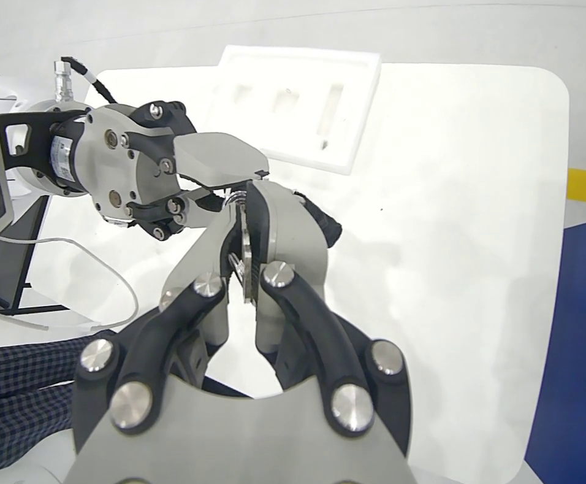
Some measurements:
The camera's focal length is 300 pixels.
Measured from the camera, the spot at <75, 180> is 18.0cm away.
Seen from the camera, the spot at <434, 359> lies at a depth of 45.2cm.
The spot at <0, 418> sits 61.4cm from the camera.
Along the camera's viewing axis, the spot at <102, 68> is 148.8cm out.
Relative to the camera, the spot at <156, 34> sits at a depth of 143.3cm.
